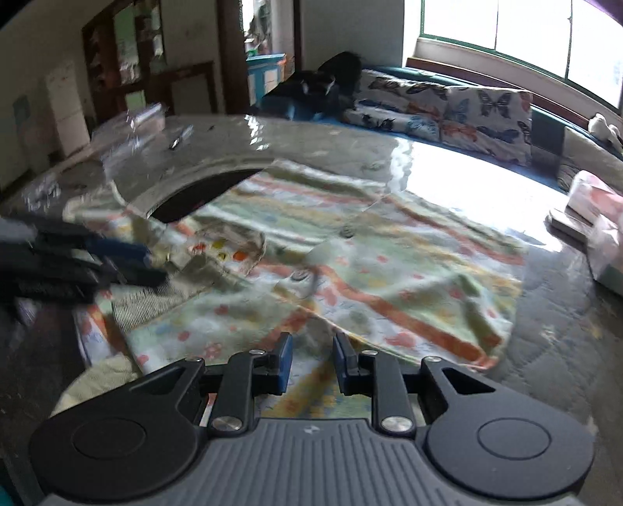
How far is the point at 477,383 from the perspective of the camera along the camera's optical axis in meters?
0.070

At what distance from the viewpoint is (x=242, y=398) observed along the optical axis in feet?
0.227

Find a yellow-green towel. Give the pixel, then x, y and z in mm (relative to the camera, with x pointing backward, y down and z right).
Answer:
[101, 377], at (-141, 69, -136)

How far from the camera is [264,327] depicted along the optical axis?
17.6cm

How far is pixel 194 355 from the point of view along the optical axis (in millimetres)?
164

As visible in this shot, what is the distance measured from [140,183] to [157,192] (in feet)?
0.200

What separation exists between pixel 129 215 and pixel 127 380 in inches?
9.57

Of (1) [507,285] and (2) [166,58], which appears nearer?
(1) [507,285]

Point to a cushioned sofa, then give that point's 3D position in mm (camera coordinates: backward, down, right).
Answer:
(467, 112), at (-1352, -946, 931)

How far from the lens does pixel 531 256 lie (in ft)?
0.823

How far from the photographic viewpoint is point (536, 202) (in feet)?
1.108

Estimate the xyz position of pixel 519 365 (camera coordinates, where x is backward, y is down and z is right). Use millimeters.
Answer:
(-164, 69, 153)

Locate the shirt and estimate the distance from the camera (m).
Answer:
(389, 272), 0.231 m

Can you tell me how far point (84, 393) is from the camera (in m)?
0.128

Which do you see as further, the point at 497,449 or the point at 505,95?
the point at 505,95

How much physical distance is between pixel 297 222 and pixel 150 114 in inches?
20.45

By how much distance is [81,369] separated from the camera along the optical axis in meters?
0.162

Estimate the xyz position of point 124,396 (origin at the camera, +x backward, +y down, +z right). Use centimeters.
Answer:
(-5.9, 3.2, -4.9)

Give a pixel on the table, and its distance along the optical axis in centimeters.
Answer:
(545, 350), 16.9 centimeters

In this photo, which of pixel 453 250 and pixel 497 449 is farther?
pixel 453 250

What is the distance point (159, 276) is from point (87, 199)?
31.7 cm
